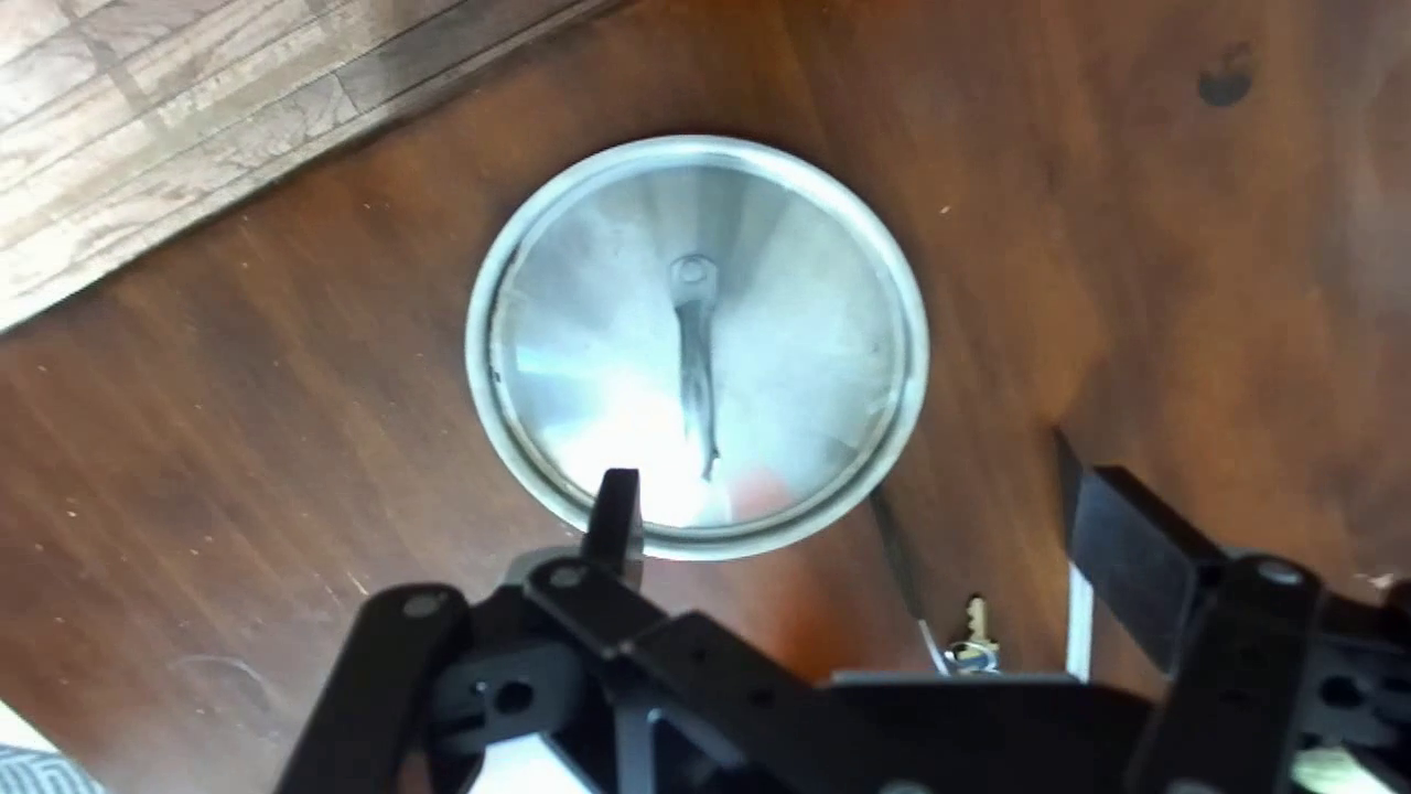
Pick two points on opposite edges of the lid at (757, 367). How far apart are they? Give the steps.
Real size: about 19.3 cm
Opposite edges: (483, 266), (913, 426)
Size in the image = sqrt((913 - 483)^2 + (426 - 266)^2) = 459 px
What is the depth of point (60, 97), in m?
1.06
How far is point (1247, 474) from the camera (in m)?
0.37
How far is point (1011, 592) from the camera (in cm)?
40.1
